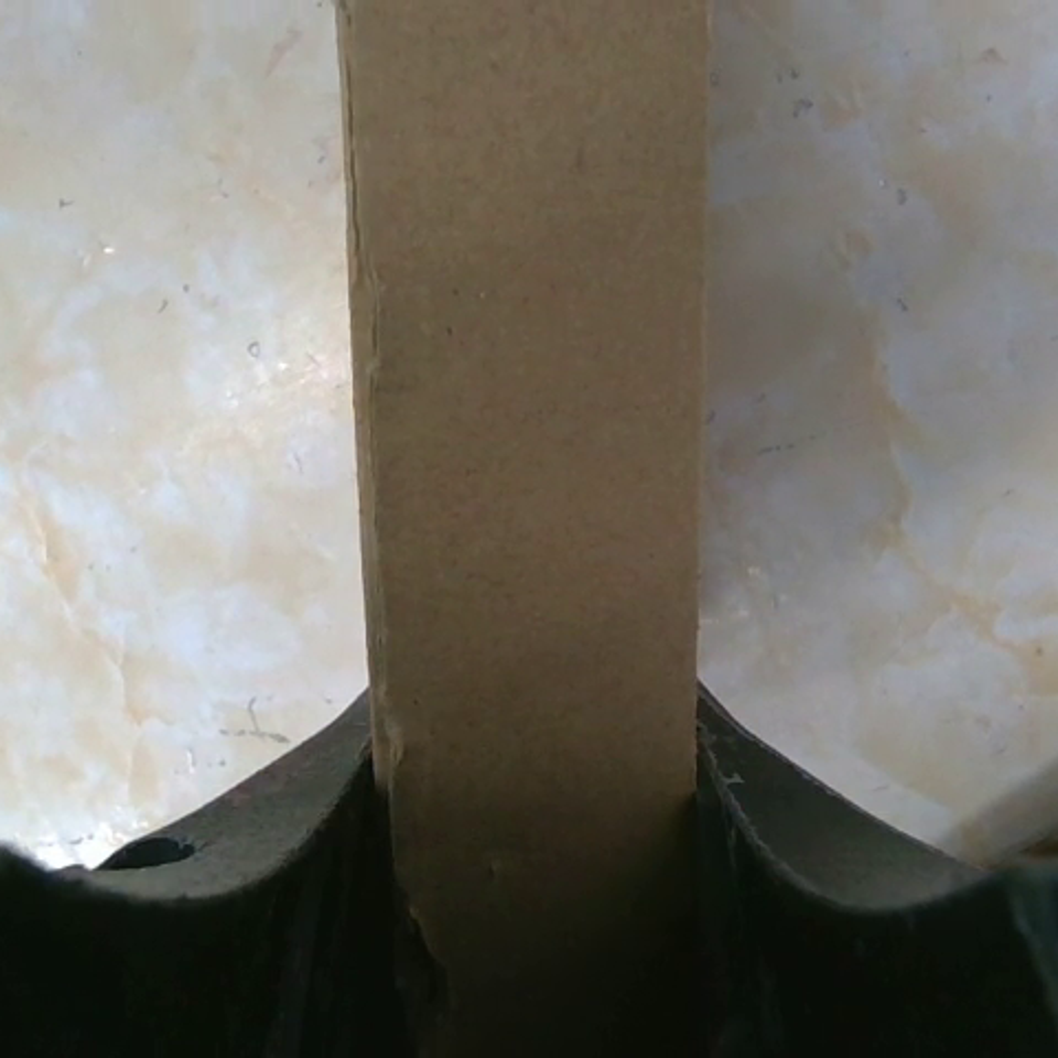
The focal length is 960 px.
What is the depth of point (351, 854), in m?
0.083
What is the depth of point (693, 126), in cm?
7.0
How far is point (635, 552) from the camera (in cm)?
7.6
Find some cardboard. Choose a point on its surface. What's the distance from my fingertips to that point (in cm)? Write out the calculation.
Where the fingertips would meet: pixel (543, 667), depth ≈ 14.9 cm
Cardboard: pixel (525, 100), depth ≈ 6.7 cm
Forward = object depth - fingertip depth = 6.7 - 14.9 = -8.2 cm
Right of the fingertips ≈ 0.1 cm
Down from the fingertips ≈ -5.1 cm
Straight-line distance = √(forward² + right² + down²) = √((-8.2)² + 0.1² + (-5.1)²) = 9.7 cm
